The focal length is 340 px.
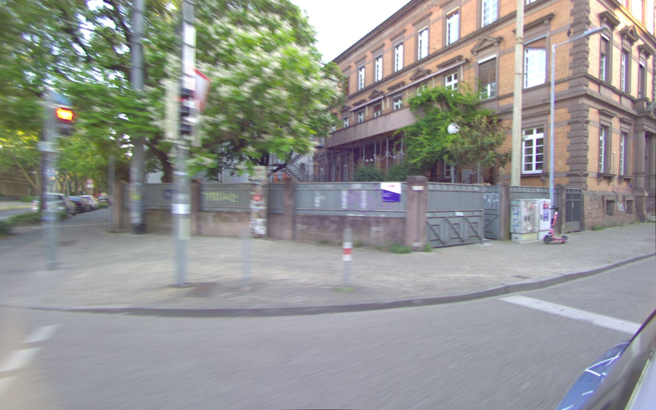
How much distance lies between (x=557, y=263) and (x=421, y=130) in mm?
11991

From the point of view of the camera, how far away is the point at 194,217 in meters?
11.6

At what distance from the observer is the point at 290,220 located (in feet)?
33.6

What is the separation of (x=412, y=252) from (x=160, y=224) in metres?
8.95

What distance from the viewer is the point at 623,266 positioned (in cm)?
826

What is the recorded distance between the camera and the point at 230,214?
11150 mm

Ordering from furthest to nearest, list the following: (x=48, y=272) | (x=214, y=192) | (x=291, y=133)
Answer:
(x=214, y=192), (x=291, y=133), (x=48, y=272)

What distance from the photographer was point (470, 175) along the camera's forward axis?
18.1m

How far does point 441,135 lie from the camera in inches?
707

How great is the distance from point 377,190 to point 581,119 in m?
12.2

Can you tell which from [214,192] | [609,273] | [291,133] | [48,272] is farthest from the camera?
[214,192]

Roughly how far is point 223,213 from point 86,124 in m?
4.72

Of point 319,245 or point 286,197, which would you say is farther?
point 286,197

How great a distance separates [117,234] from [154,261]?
5.44 meters

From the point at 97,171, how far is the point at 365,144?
59.8ft

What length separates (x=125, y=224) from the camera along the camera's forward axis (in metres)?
12.9

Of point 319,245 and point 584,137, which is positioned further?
point 584,137

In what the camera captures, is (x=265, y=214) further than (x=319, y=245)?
Yes

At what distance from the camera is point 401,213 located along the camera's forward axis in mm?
9214

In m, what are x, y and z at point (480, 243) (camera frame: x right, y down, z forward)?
(4.88, 1.25, 10.54)

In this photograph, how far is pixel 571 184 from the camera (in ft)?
51.5

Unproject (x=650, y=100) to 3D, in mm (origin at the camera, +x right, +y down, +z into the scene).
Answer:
(18444, -5430, 19143)

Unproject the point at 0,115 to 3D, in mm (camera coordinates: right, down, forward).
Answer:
(-11232, -2854, 11796)
